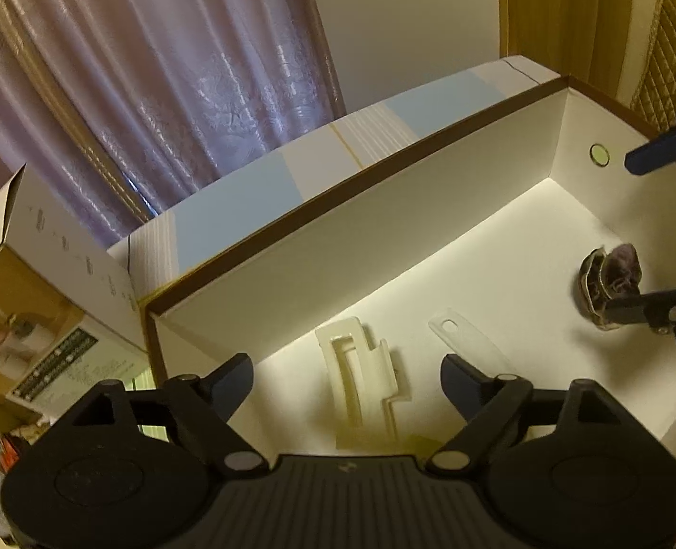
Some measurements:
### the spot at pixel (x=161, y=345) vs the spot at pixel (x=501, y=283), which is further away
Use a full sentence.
Of the spot at pixel (x=161, y=345) and the spot at pixel (x=501, y=283), the camera is farther from the spot at pixel (x=501, y=283).

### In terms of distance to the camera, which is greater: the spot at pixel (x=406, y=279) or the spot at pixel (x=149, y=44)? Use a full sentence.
Between the spot at pixel (x=406, y=279) and the spot at pixel (x=149, y=44), the greater distance from the camera belongs to the spot at pixel (x=149, y=44).

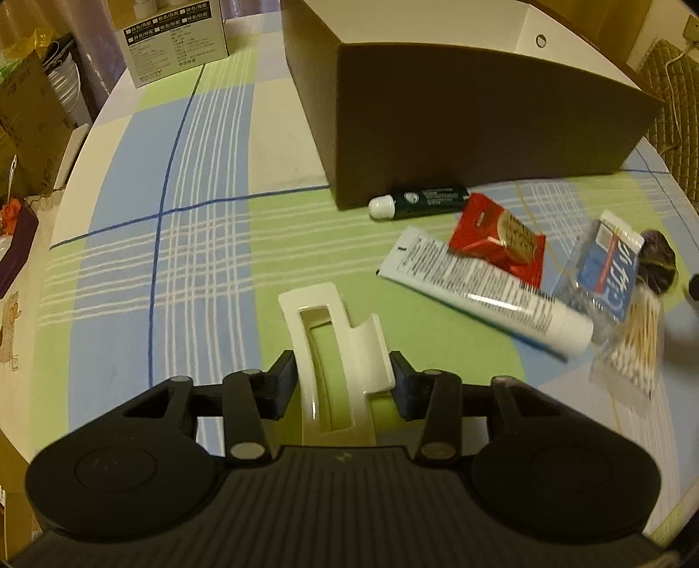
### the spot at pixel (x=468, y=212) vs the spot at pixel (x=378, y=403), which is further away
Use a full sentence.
Of the spot at pixel (x=468, y=212) and the spot at pixel (x=378, y=403), the camera is farther from the spot at pixel (x=468, y=212).

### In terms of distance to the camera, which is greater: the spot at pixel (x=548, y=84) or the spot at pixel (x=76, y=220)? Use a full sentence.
Between the spot at pixel (x=548, y=84) and the spot at pixel (x=76, y=220), the greater distance from the camera belongs to the spot at pixel (x=76, y=220).

